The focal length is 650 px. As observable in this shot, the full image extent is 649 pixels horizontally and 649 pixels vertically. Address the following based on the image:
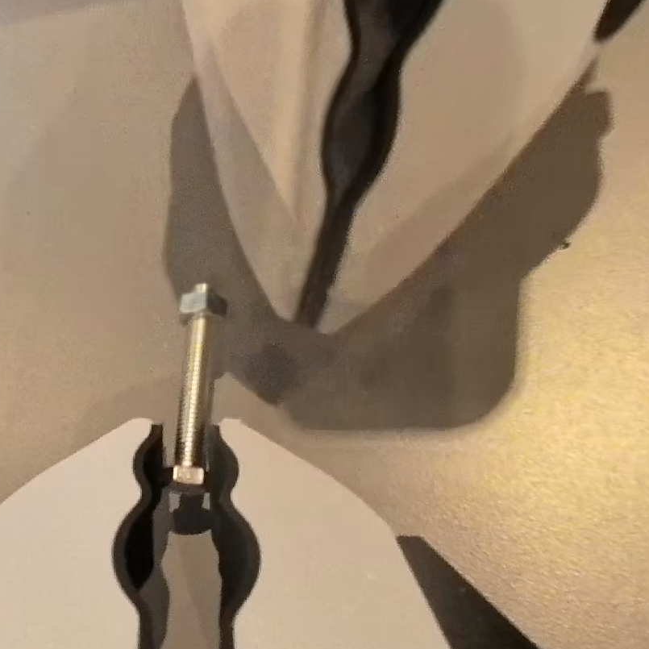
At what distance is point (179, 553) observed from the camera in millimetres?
133

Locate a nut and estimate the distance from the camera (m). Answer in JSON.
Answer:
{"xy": [200, 301], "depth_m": 0.138}

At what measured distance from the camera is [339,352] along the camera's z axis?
0.151m

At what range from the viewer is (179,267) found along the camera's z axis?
16.7 centimetres

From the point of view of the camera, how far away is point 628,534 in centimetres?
12.7

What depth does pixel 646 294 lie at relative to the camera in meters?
0.148

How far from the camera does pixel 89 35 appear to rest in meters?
0.208

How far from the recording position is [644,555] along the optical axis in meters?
0.125

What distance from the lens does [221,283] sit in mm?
163
